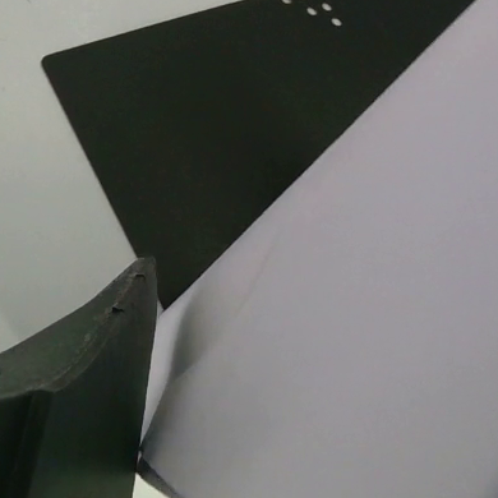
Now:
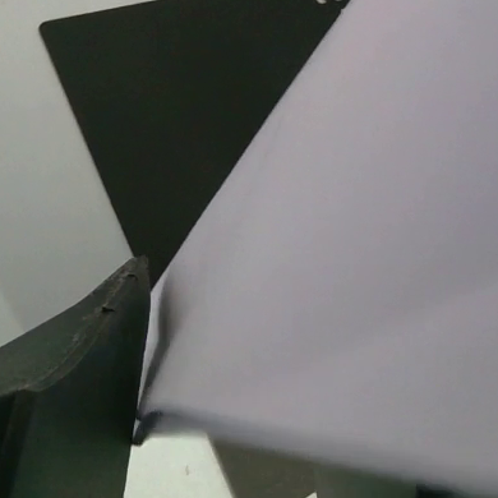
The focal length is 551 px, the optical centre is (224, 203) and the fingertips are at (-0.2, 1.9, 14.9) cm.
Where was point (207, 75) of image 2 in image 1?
[207, 97]
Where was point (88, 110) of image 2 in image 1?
[96, 141]
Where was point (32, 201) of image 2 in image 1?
[48, 233]
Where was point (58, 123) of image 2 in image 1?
[68, 157]
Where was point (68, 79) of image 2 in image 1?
[74, 112]
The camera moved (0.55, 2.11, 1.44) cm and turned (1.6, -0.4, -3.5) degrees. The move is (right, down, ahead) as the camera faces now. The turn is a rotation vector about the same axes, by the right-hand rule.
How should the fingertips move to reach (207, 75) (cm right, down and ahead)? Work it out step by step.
Match in image 1: (207, 97)
Lens distortion: small
With the camera's turn undone = (207, 97) rotated by (-1.6, 0.4, 3.5) degrees = (217, 112)
Shift in y = 112 − 75 = 37 px
Pixels from centre = 112 − 203 = -91 px
Depth = (focal length × move down − pixels from centre × move ahead) ÷ shift = (551 × 2.11 − (-91) × 1.44) ÷ 37 = (1162.61 − (-131.04)) ÷ 37 = 1293.65 ÷ 37 = 35.0 cm
Right of the camera = (x − centre x) × depth ÷ focal length = (207 − 224) × 35.0 ÷ 551 = -1.1 cm
Down from the camera = (y − centre y) × depth ÷ focal length = (75 − 203) × 35.0 ÷ 551 = -8.1 cm
From the fingertips = (right, down, depth) − fingertips = (-1.1, -8.1, 35.0) − (-0.2, 1.9, 14.9) = (-0.9, -10.0, 20.1) cm
Is that point where the fingertips would close? no
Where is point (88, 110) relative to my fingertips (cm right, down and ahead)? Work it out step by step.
Match in image 1: (96, 141)
Lens distortion: small
With the camera's turn undone = (96, 141) rotated by (-1.6, 0.4, 3.5) degrees = (104, 149)
Shift in y = 149 − 110 = 39 px
Pixels from centre = 149 − 203 = -54 px
Depth = (focal length × move down − pixels from centre × move ahead) ÷ shift = (551 × 2.11 − (-54) × 1.44) ÷ 39 = (1162.61 − (-77.76)) ÷ 39 = 1240.37 ÷ 39 = 31.8 cm
Right of the camera = (x − centre x) × depth ÷ focal length = (88 − 224) × 31.8 ÷ 551 = -7.8 cm
Down from the camera = (y − centre y) × depth ÷ focal length = (110 − 203) × 31.8 ÷ 551 = -5.4 cm
From the fingertips = (right, down, depth) − fingertips = (-7.8, -5.4, 31.8) − (-0.2, 1.9, 14.9) = (-7.6, -7.3, 16.9) cm
Is that point where the fingertips would close? no
